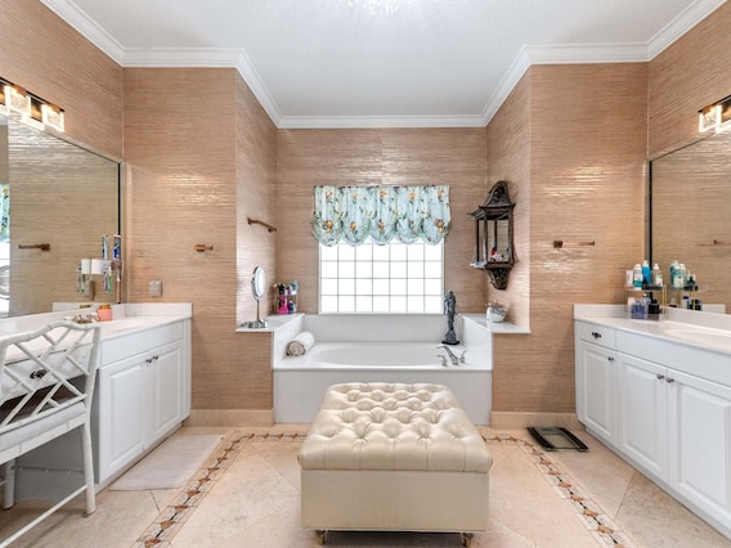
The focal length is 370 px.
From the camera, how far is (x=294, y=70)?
3.13 meters

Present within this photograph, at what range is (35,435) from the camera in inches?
62.1

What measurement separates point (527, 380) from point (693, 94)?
2.27 m

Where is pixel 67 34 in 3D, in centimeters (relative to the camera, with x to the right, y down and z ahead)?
(-195, -157, 249)

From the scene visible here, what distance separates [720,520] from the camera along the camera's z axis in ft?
5.33

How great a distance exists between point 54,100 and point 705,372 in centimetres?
394

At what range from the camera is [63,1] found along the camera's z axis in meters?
2.40

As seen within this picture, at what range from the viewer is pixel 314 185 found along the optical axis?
4.08 m

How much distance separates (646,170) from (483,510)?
2.74m

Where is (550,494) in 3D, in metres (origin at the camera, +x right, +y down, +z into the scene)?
(1.02, 1.22, 2.04)

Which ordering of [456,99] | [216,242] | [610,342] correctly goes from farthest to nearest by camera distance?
[456,99]
[216,242]
[610,342]

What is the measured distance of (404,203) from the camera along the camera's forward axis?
158 inches

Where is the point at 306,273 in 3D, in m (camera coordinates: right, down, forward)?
(-0.64, -0.01, 4.10)

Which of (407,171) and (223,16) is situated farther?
(407,171)

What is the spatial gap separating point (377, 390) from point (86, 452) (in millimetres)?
1508

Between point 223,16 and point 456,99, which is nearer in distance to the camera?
point 223,16

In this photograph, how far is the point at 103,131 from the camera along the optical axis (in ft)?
9.16

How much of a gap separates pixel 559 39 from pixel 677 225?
1.59 m

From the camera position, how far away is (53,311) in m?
2.40

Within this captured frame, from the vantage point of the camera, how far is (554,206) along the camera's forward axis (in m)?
2.86

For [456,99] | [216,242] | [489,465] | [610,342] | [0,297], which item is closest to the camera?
[489,465]

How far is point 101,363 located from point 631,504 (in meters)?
2.91
